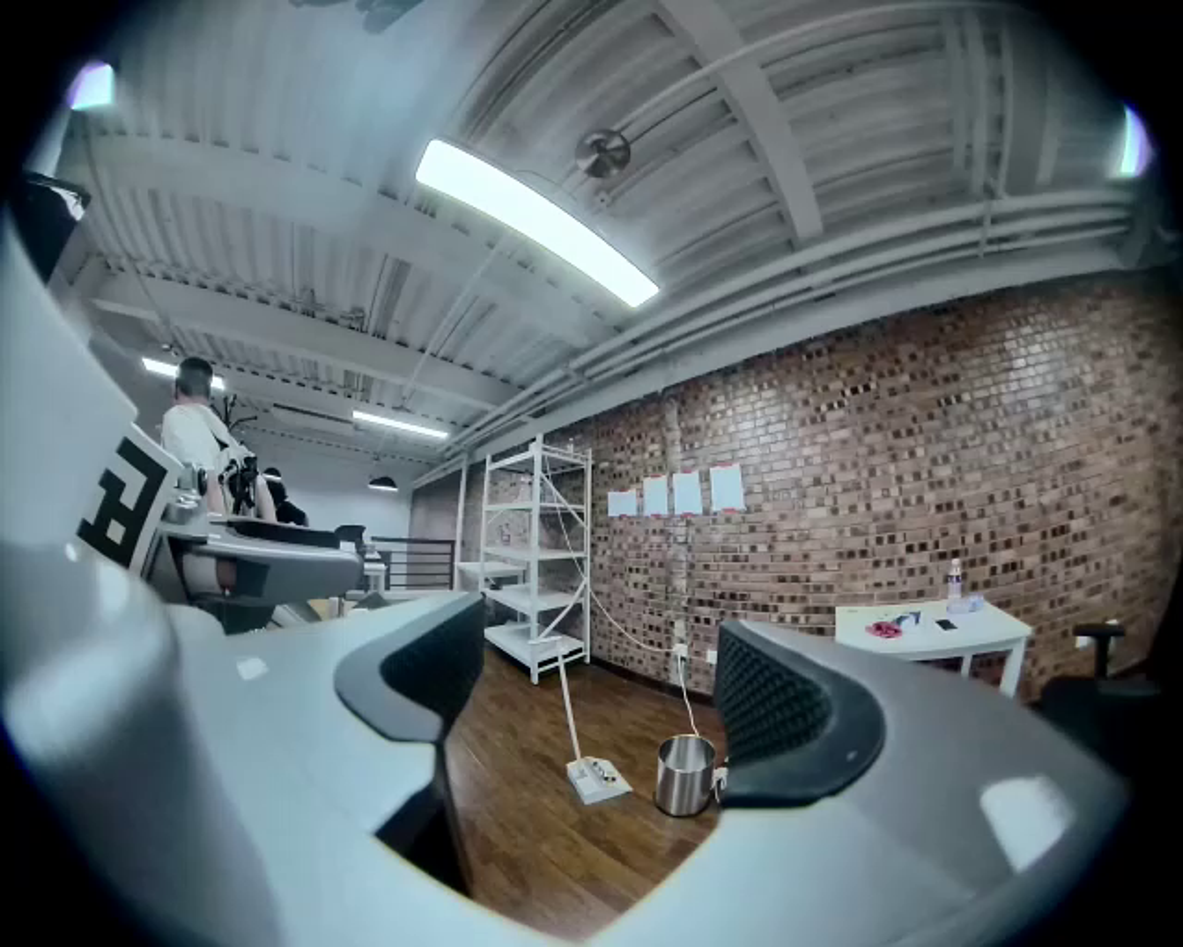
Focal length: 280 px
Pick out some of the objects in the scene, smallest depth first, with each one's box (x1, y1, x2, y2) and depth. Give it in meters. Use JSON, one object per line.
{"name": "white paper sheet", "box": [710, 464, 747, 512], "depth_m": 1.729}
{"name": "white paper sheet", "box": [673, 470, 702, 516], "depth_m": 1.921}
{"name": "white paper sheet", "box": [643, 475, 669, 516], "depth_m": 2.102}
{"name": "white metal shelf", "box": [484, 546, 584, 562], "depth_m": 2.196}
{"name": "white metal shelf", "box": [484, 623, 584, 671], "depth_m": 2.239}
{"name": "white metal shelf", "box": [484, 584, 582, 614], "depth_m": 2.268}
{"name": "white paper sheet", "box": [608, 490, 638, 518], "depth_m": 2.287}
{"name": "white metal shelf", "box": [488, 444, 586, 475], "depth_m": 2.597}
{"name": "white table", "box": [457, 560, 527, 579], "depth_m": 2.753}

